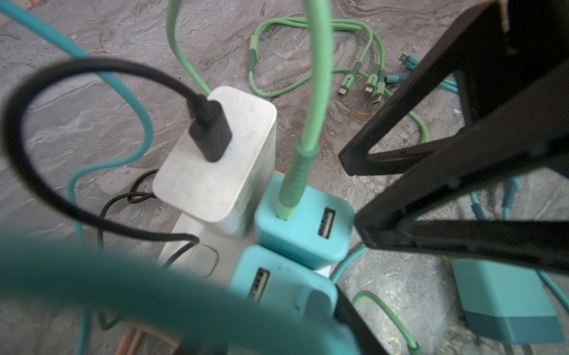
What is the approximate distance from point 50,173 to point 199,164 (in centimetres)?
17.6

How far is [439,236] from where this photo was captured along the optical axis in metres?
0.065

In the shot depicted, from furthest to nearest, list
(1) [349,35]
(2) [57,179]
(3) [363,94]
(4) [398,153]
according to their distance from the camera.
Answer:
(1) [349,35] > (3) [363,94] > (2) [57,179] > (4) [398,153]

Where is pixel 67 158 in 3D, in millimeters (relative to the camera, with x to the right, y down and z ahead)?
(-177, -18, 165)

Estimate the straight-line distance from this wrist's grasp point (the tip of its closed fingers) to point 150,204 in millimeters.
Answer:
123

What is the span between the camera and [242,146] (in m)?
0.080

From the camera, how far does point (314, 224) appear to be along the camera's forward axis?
0.266 feet

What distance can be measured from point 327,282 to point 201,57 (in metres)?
0.231

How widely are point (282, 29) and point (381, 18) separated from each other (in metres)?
0.129

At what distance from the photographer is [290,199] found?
0.237 ft

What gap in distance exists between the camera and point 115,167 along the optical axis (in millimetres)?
165

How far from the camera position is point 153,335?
0.129 m

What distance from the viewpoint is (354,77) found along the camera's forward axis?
0.669ft

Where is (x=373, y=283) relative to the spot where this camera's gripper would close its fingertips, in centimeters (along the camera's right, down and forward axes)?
(7.0, 2.0, 5.4)

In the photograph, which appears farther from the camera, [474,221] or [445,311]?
[445,311]

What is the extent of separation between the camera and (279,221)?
8.0 centimetres

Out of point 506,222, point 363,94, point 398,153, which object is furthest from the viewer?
point 363,94

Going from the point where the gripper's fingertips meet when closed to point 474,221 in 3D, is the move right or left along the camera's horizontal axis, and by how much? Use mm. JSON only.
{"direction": "right", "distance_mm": 64}

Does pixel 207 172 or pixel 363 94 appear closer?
pixel 207 172

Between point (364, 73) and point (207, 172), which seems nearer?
point (207, 172)

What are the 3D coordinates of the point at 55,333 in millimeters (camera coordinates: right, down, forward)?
(-143, 91, 126)

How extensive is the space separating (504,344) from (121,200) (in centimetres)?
27.4

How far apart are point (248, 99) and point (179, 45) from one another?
0.189 meters

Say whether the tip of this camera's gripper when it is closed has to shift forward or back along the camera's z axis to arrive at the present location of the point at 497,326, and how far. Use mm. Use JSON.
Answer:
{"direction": "forward", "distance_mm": 27}

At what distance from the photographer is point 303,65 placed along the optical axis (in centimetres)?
21.6

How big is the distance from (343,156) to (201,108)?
0.256 feet

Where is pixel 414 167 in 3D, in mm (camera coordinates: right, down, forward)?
(41, -4, 60)
